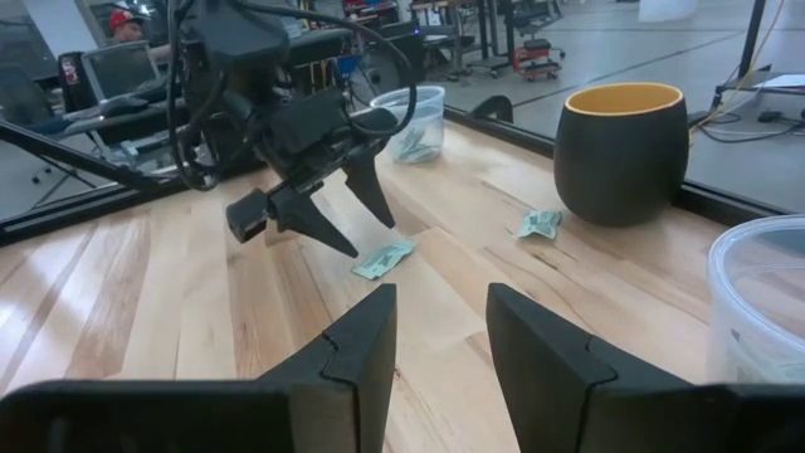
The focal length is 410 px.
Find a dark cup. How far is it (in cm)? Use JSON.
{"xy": [621, 136], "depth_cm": 30.7}
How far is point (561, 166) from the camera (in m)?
0.362
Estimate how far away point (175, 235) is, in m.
0.525
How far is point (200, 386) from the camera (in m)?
0.035
